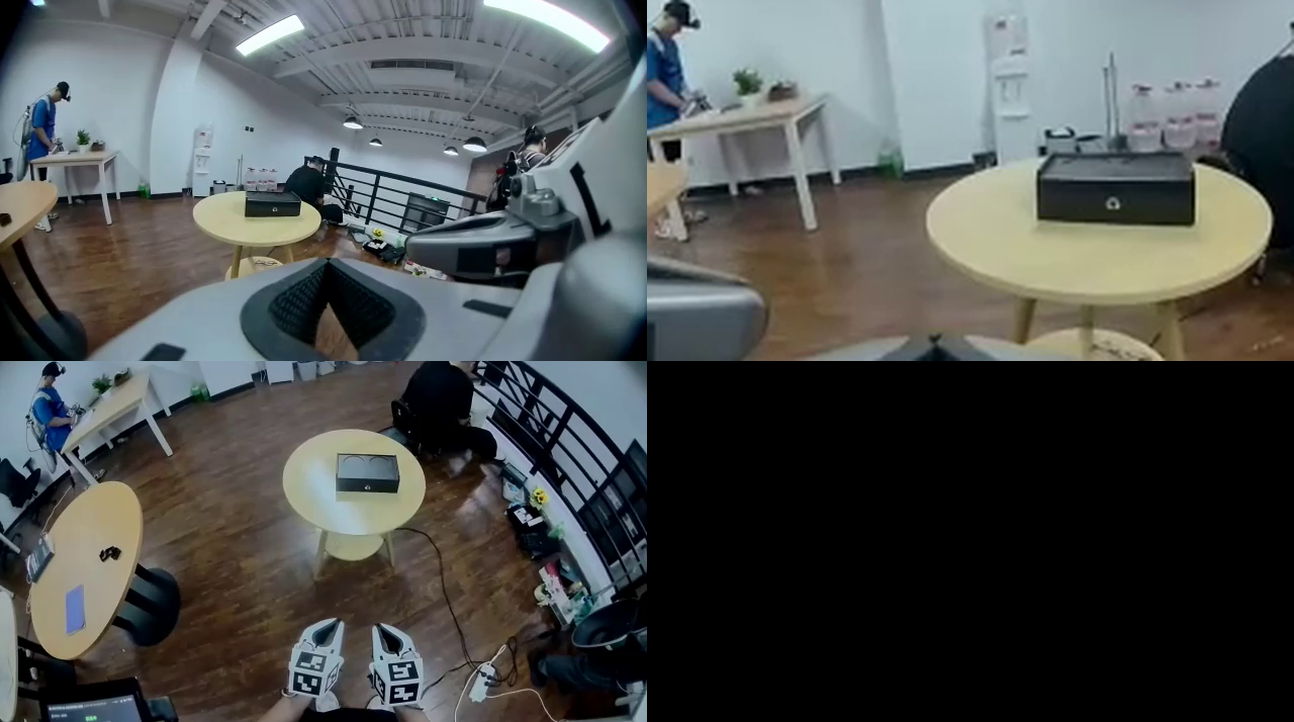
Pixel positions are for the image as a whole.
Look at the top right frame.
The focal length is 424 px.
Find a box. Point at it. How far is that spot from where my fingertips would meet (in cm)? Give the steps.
Where the fingertips would meet: at (903, 329), depth ≈ 10.7 cm
Box: at (1117, 190), depth ≈ 59.9 cm
Forward = object depth − fingertip depth = 59.9 − 10.7 = 49.2 cm
Right of the fingertips ≈ 28.5 cm
Down from the fingertips ≈ 3.8 cm
Straight-line distance = √(forward² + right² + down²) = √(49.2² + 28.5² + 3.8²) = 57.0 cm
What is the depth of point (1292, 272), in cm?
136.8
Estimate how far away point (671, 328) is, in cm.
11.9
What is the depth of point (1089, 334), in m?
0.951
